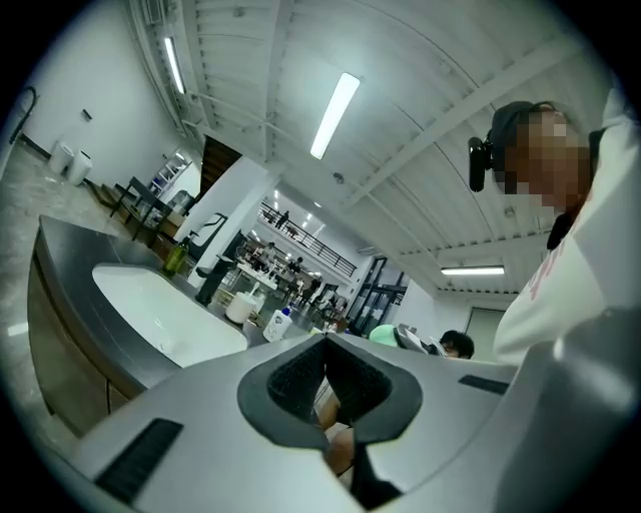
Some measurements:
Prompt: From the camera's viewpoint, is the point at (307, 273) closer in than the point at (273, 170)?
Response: No.

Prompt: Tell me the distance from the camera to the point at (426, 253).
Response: 282 cm.

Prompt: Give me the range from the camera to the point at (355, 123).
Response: 144 cm.

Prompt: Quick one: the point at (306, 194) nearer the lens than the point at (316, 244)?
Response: Yes.

